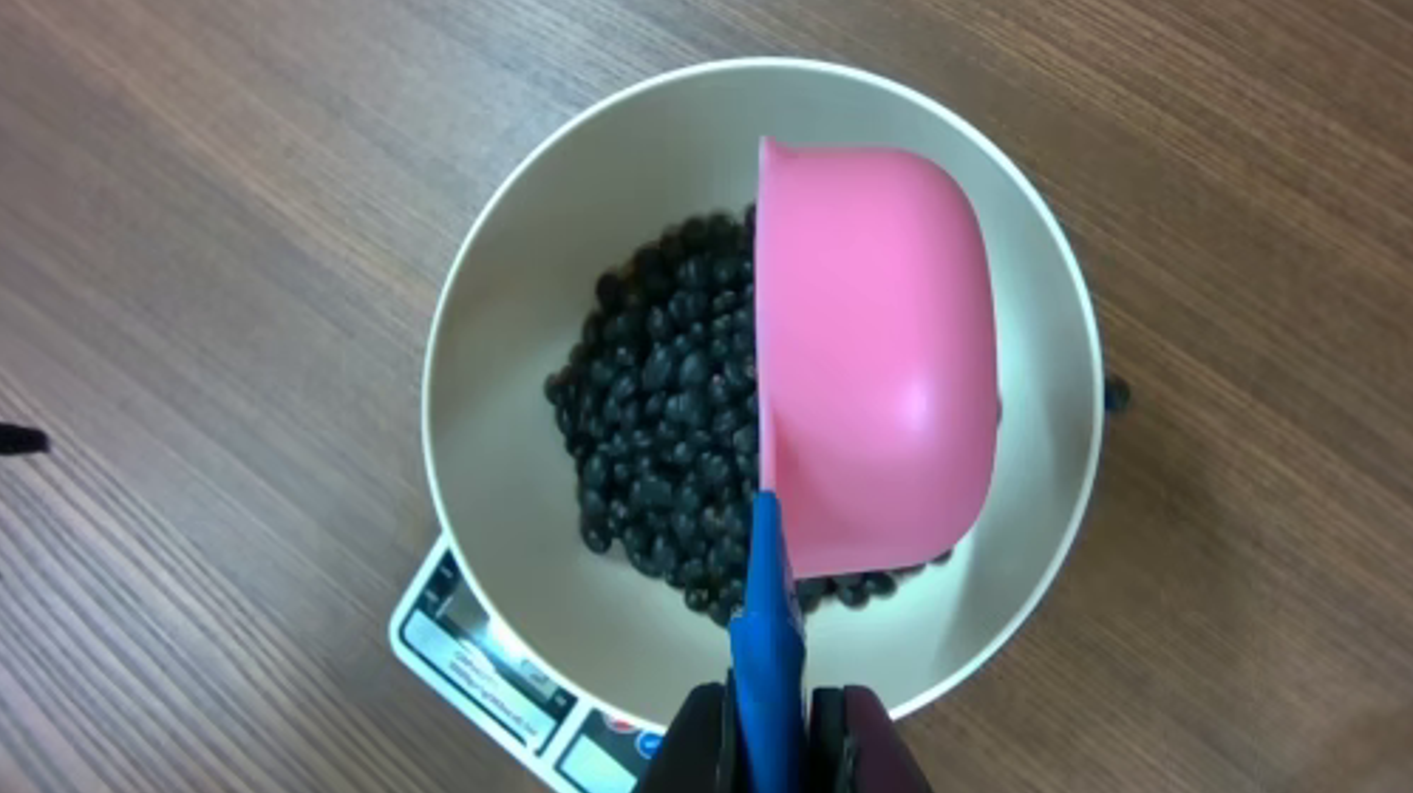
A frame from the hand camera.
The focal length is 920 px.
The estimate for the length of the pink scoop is 6.6 centimetres.
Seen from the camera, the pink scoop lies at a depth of 13.0 centimetres.
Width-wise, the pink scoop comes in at 3.6 centimetres.
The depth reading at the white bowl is 25.8 centimetres.
